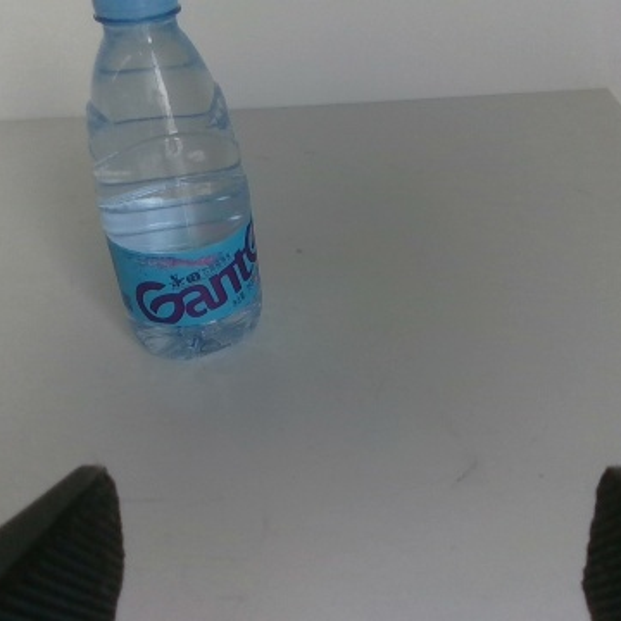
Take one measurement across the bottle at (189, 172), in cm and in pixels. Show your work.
Real size ≈ 6.1 cm
Edge pixels: (95, 185), (240, 166)
Size in the image = sqrt((240 - 95)^2 + (185 - 166)^2) = 146 px
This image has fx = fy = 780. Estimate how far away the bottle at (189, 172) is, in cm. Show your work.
Depth = focal length * real size / size in the image = 780 * 6.1 / 146 = 32.6 cm
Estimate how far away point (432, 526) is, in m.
0.278
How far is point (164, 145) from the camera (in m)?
0.314
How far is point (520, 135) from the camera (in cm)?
56.2
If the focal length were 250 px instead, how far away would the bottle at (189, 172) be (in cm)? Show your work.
Depth = focal length * real size / size in the image = 250 * 6.1 / 146 = 10.4 cm
